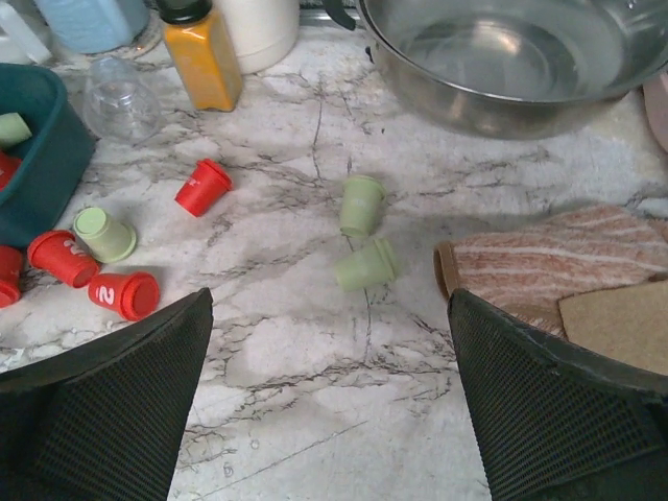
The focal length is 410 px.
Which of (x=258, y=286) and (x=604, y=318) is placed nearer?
(x=604, y=318)

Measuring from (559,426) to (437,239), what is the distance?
10.31 inches

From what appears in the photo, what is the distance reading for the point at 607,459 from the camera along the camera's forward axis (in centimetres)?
6.3

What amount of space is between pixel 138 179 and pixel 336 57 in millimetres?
236

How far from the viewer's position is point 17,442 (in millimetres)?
60

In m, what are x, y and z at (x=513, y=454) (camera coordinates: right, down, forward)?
(0.041, 0.047, 0.095)

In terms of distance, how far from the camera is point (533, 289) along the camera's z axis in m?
0.26

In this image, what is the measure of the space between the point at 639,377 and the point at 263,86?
0.42 m

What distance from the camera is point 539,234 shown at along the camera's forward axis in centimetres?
26.1

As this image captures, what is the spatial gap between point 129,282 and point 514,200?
0.31 metres

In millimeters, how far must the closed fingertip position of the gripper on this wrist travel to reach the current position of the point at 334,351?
154

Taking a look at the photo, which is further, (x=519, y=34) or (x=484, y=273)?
(x=519, y=34)

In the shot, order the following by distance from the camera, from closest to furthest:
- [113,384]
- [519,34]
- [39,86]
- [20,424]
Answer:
[20,424]
[113,384]
[39,86]
[519,34]

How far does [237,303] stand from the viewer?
31.4cm

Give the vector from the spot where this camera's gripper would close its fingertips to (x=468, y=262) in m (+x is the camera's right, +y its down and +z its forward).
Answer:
(0.086, -0.012, 0.099)

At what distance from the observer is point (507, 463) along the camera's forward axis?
0.10m

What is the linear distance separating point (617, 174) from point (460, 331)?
1.010 feet

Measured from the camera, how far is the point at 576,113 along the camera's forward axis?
309 mm

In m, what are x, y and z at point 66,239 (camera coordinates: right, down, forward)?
(-0.211, -0.010, 0.317)

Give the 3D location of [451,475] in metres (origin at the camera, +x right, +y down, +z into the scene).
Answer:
(0.072, 0.140, 0.255)

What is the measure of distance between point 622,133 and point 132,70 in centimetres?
45.9

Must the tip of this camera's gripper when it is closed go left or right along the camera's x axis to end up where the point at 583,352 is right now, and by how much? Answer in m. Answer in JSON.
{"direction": "right", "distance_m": 0.060}

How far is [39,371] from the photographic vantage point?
0.261 ft

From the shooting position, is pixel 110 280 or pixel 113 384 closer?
pixel 113 384

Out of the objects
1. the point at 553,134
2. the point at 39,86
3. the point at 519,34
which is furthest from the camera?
the point at 519,34

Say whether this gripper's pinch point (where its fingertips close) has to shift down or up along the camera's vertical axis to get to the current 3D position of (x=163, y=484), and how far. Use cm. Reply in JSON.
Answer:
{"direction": "down", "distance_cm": 4.4}

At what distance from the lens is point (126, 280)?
289mm
